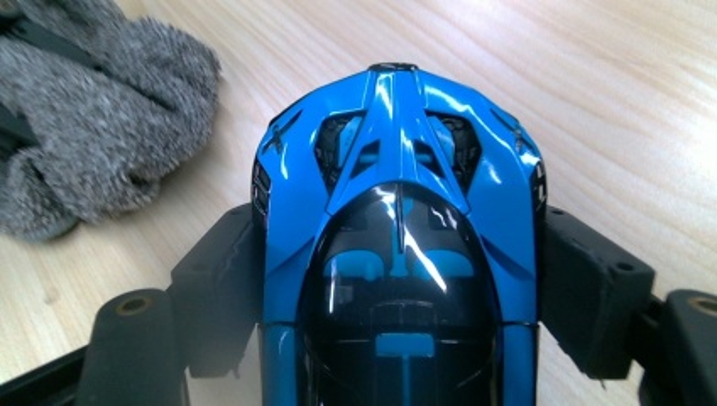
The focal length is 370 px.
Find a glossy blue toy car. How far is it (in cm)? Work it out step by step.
Pixel: (399, 190)
Edges: (266, 235), (535, 235)
Apparent size = 535 − 266 = 269 px
Physical size ≈ 5.4 cm
Depth = focal length × physical size / apparent size = 370 × 5.4 / 269 = 7.4 cm
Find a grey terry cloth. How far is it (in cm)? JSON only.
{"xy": [120, 119], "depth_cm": 13.0}
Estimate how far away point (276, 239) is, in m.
0.07
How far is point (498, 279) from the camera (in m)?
0.07
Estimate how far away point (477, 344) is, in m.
0.07
